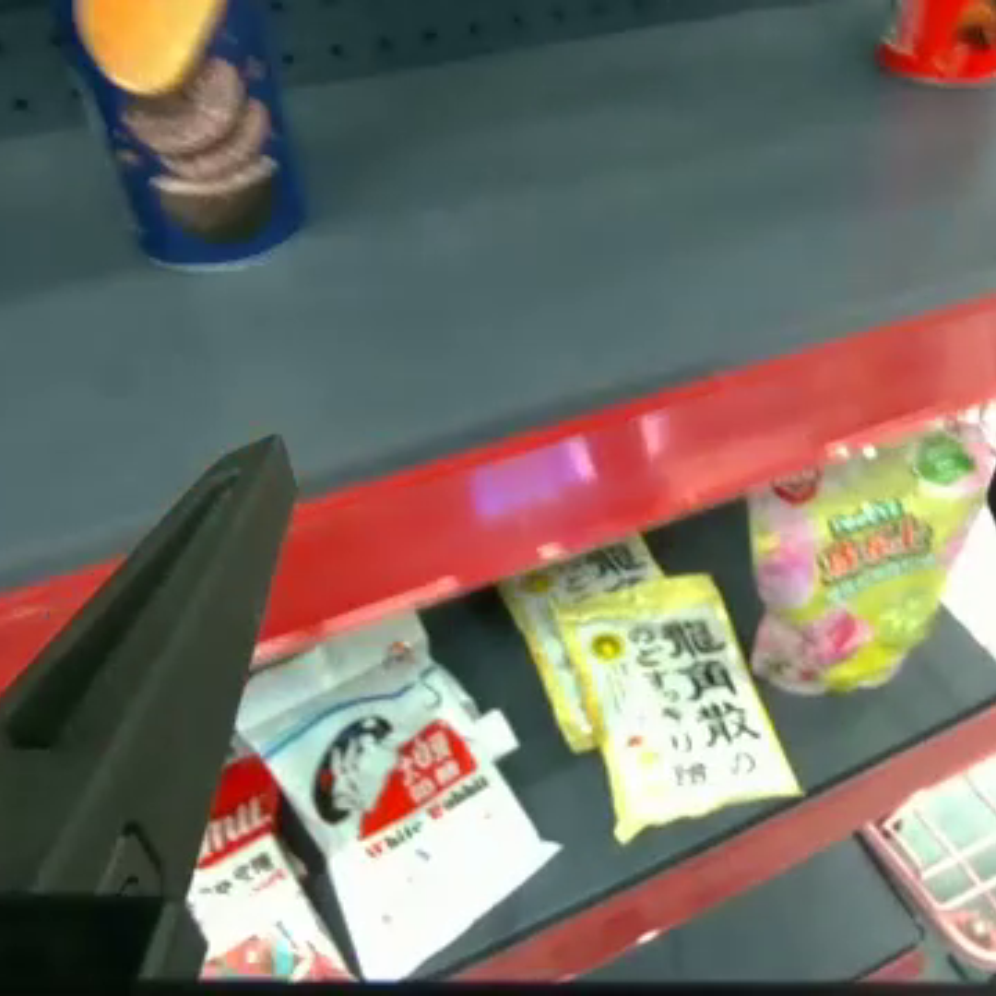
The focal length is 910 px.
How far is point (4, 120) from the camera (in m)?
0.416
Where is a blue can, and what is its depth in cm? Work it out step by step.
Pixel: (183, 100)
Endpoints: (108, 141), (282, 104)
Span in the image = sqrt((282 - 108)^2 + (141 - 104)^2) = 178 px
True span ≈ 6.1 cm
Distance from the camera = focal length * true span / span in the image = 910 * 6.1 / 178 = 31.2 cm
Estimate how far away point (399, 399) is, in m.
0.275
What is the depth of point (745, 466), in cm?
30.4
